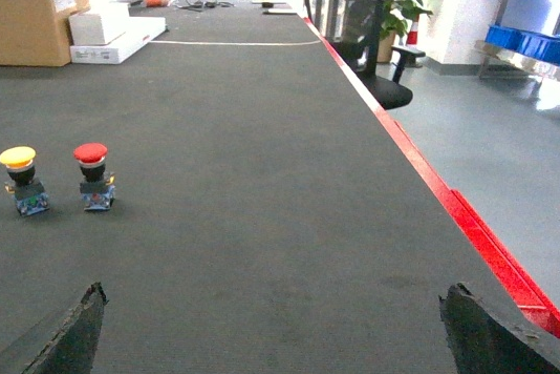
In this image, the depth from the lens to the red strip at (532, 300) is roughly 16 in.
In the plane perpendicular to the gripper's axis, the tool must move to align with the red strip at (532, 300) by 11 in to the right and 9 in down.
